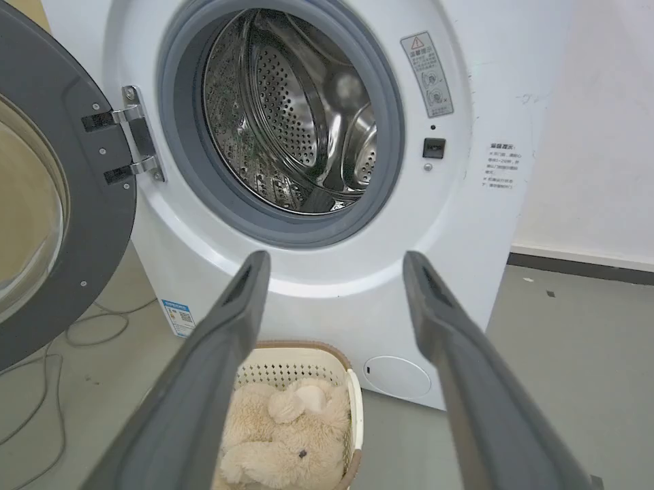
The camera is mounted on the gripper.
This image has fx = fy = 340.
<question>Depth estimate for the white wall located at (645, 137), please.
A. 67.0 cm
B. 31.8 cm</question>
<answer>A.</answer>
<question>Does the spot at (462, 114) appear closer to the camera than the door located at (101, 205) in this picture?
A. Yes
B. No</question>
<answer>A.</answer>
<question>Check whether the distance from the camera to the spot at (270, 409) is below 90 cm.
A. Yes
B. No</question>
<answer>A.</answer>
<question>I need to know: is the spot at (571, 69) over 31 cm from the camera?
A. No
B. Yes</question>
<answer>B.</answer>
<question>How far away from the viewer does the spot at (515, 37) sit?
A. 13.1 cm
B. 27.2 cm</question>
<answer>B.</answer>
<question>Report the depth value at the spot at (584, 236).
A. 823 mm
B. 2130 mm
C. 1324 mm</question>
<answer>A.</answer>
